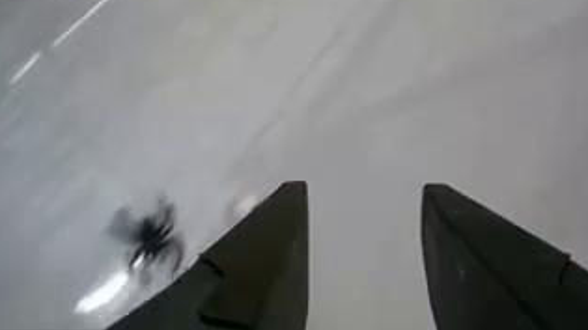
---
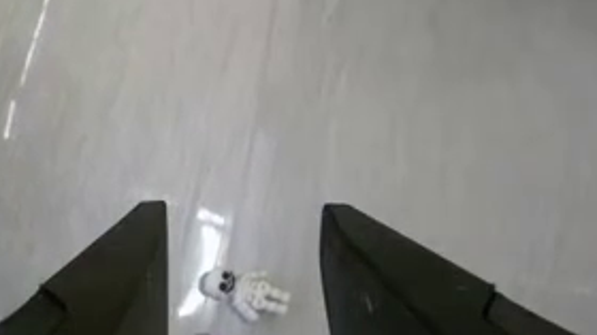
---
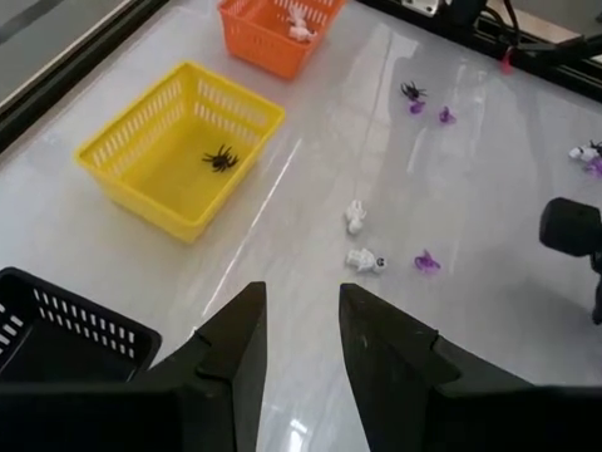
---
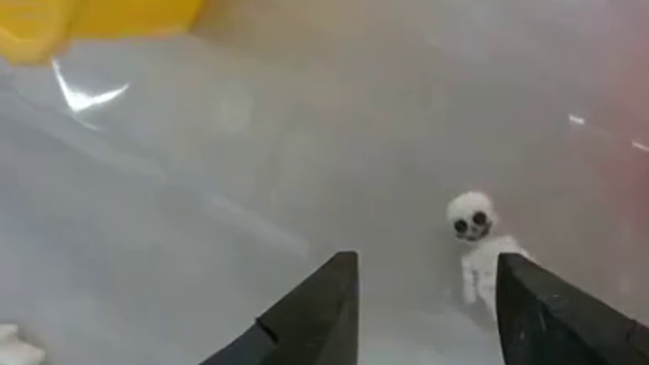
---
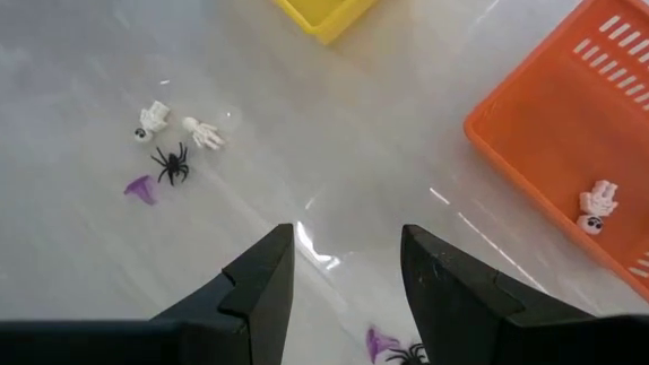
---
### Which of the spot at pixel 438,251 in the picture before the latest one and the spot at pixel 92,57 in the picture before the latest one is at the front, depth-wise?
The spot at pixel 438,251 in the picture before the latest one

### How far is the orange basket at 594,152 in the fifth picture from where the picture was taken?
Approx. 24.5 centimetres

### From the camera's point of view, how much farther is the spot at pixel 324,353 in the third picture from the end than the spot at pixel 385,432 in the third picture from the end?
Approx. 24.4 centimetres

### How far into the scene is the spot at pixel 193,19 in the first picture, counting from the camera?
Approx. 27.9 centimetres

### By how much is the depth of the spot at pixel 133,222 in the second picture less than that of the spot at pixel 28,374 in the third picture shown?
15.9 centimetres

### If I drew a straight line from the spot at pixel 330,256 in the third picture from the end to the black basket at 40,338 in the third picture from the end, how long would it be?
Approx. 23.6 centimetres

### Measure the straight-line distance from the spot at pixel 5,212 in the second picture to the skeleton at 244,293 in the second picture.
Approx. 10.2 centimetres

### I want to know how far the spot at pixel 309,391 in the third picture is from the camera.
Approx. 30.2 centimetres

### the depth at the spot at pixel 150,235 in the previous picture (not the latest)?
Approx. 16.5 centimetres

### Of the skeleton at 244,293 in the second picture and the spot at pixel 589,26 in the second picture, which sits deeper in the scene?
The spot at pixel 589,26 in the second picture

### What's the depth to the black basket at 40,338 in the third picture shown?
Approx. 26.7 centimetres

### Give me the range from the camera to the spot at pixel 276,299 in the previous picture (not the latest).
Approx. 15.5 centimetres

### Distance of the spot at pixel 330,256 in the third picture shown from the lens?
Approx. 36.7 centimetres

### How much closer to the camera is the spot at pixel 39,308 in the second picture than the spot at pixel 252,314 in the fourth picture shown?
8.9 centimetres

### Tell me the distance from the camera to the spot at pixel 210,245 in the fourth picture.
Approx. 16.0 centimetres

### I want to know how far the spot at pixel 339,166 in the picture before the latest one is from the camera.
Approx. 14.7 centimetres

